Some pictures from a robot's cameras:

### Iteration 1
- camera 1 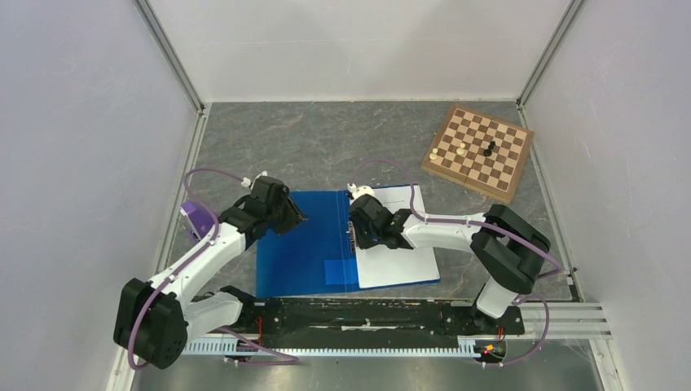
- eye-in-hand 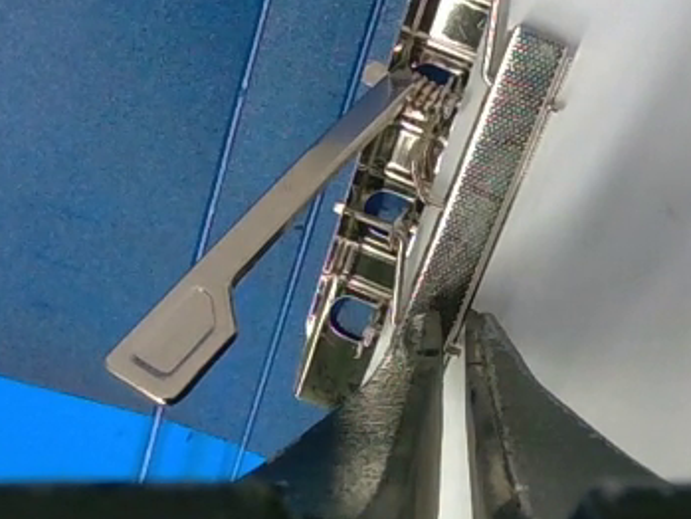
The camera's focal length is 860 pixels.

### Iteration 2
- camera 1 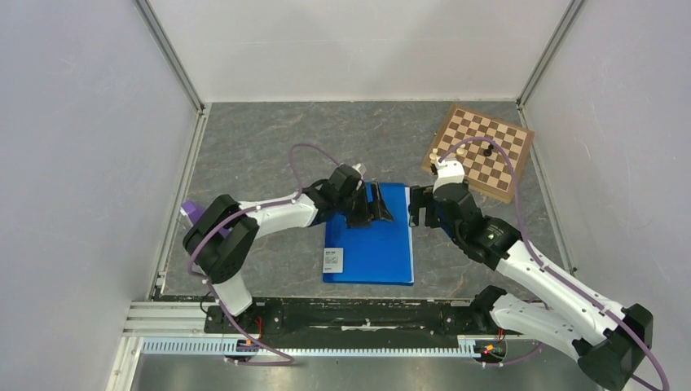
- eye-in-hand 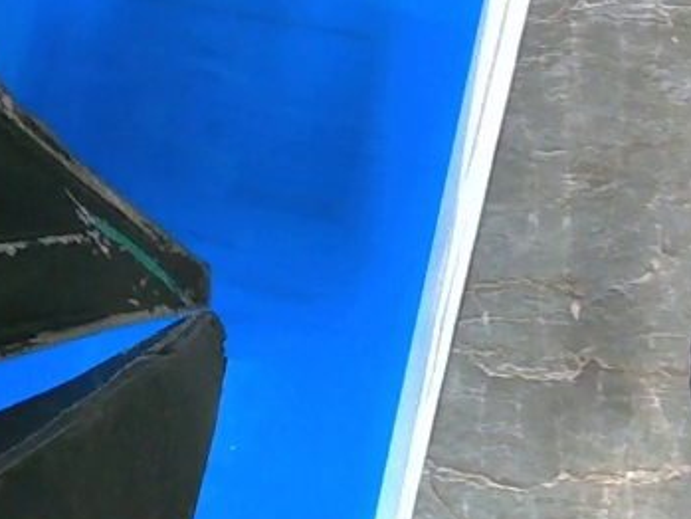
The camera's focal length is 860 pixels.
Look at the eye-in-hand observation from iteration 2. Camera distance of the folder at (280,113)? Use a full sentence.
From where the picture was taken, the folder at (280,113) is about 32 centimeters away.
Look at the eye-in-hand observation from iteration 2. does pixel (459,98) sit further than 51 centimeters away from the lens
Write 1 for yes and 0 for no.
0
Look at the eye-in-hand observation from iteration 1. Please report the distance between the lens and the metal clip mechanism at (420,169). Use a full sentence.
From the look of it, the metal clip mechanism at (420,169) is 14 centimeters from the camera.
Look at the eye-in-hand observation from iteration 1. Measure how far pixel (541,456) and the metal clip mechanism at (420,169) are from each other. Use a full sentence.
As the crow flies, pixel (541,456) to the metal clip mechanism at (420,169) is 7 centimeters.
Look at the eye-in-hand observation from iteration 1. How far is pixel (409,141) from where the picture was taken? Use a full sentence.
Relative to the camera, pixel (409,141) sits at a depth of 14 centimeters.
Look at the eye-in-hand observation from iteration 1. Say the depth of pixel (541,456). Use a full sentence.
The camera depth at pixel (541,456) is 8 centimeters.
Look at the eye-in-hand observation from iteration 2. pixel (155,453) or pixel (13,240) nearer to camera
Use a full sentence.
Checking pixel (155,453) against pixel (13,240), the one with less depth is pixel (155,453).
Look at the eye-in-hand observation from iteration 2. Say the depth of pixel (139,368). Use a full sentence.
The distance from the camera to pixel (139,368) comes out to 12 centimeters.
